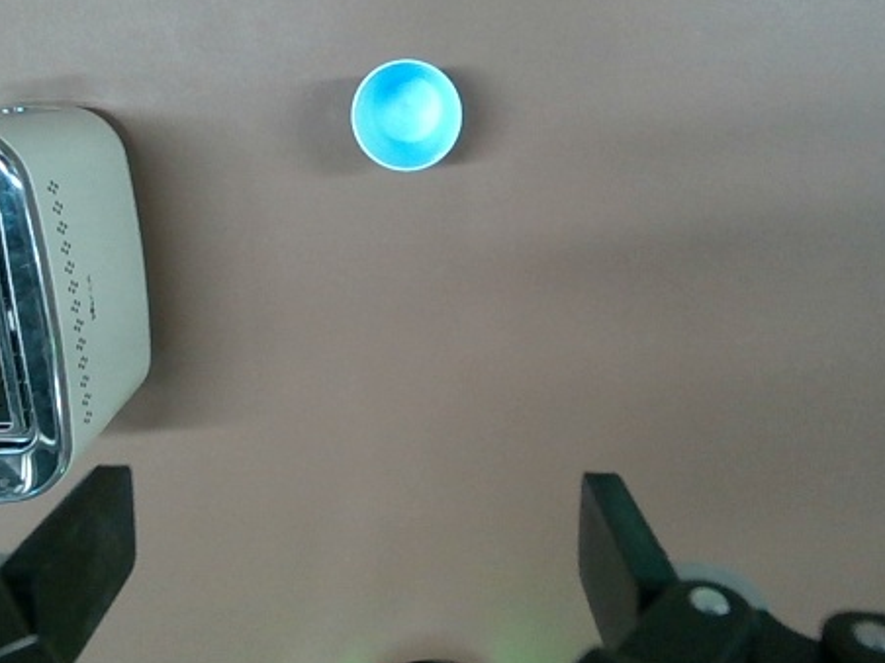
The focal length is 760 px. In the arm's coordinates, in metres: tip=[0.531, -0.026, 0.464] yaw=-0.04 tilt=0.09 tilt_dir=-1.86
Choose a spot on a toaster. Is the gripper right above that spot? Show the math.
Toaster: at (4, 210)
Where the gripper would land: (406, 205)
Offset right in the picture ≈ -0.233 m
Offset up in the picture ≈ 0.026 m
Picture right, in the arm's axes = (cos(yaw), sin(yaw)) = (cos(-0.04), sin(-0.04)) = (0.999, -0.040)
Picture up, in the arm's axes = (-sin(yaw), cos(yaw)) = (0.040, 0.999)
Move = offset right × picture right + offset up × picture up = -0.233 × (0.999, -0.040) + 0.026 × (0.040, 0.999) = (-0.232, 0.035) m
New position = tip + move = (0.531, -0.026) + (-0.232, 0.035) = (0.299, 0.009) m
Distance to move = √((-0.232)² + 0.035²) = 0.235 m
Lined up (within 0.02 m)? 0.235 ≥ 0.02, so no
